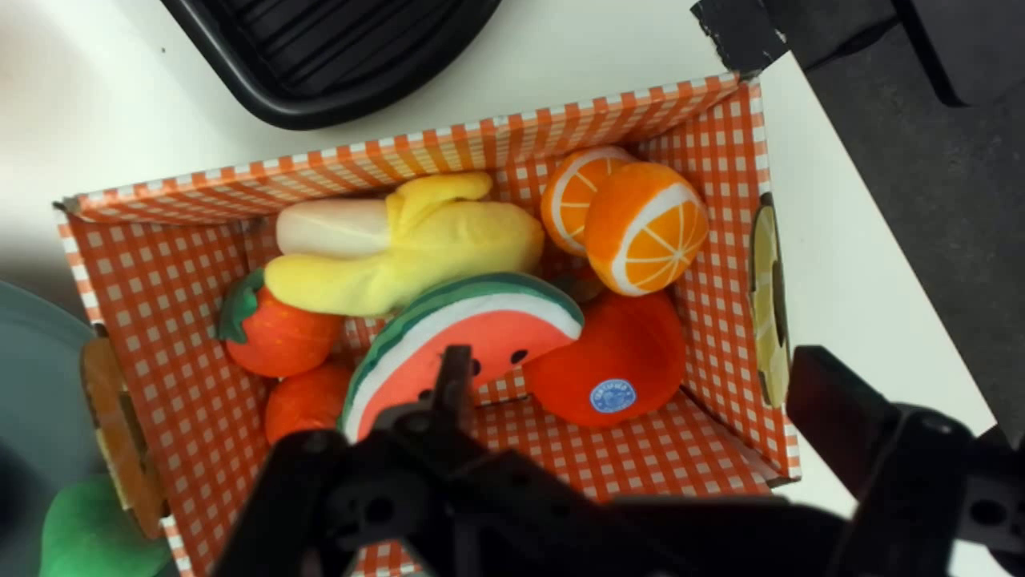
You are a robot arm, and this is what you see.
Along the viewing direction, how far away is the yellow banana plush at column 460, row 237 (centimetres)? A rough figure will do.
around 27cm
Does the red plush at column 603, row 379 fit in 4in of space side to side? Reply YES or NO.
YES
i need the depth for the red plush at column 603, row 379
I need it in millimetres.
around 259mm
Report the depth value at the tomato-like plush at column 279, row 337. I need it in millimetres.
around 266mm
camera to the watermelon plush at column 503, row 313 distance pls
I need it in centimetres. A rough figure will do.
around 24cm
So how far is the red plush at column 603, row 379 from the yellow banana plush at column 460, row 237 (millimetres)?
around 91mm
